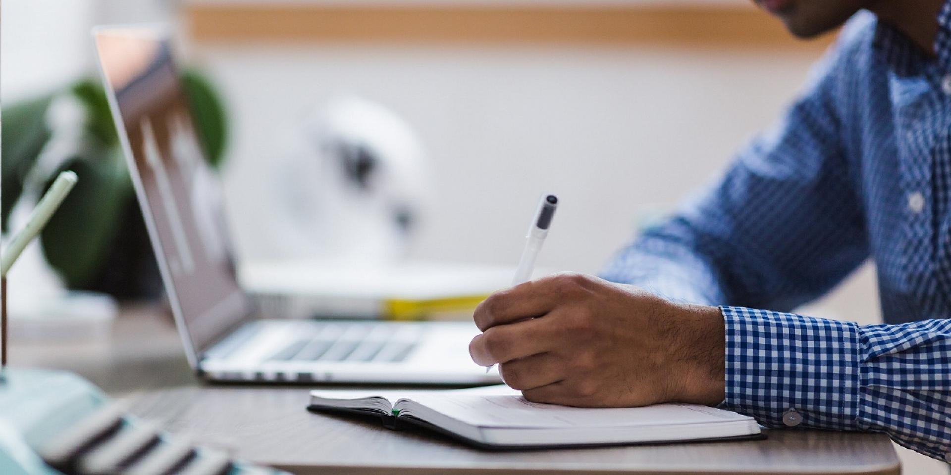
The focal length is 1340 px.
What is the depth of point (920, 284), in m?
1.084
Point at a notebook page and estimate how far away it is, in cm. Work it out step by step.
Pixel: (565, 414)
Edge pixels: (402, 403), (748, 420)
Span in pixels = √((748 − 402)² + (420 − 403)²) = 346 px
Real span ≈ 20.3 cm
Depth = focal length × real span / span in pixels = 1340 × 20.3 / 346 = 78.6 cm
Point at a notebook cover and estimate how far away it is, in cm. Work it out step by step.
Pixel: (505, 448)
Edge pixels: (307, 409), (764, 436)
Span in pixels = √((764 − 307)² + (436 − 409)²) = 458 px
Real span ≈ 27.3 cm
Depth = focal length × real span / span in pixels = 1340 × 27.3 / 458 = 79.9 cm
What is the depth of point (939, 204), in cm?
107.2
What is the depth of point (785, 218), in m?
1.272
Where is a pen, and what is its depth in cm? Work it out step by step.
Pixel: (535, 240)
Edge pixels: (485, 371), (552, 195)
Span in pixels = √((552 − 485)² + (371 − 195)²) = 188 px
Real span ≈ 12.2 cm
Depth = focal length × real span / span in pixels = 1340 × 12.2 / 188 = 87.0 cm
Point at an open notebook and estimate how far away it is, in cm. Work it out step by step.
Pixel: (536, 420)
Edge pixels: (312, 404), (761, 435)
Span in pixels = √((761 − 312)² + (435 − 404)²) = 450 px
Real span ≈ 26.1 cm
Depth = focal length × real span / span in pixels = 1340 × 26.1 / 450 = 77.7 cm
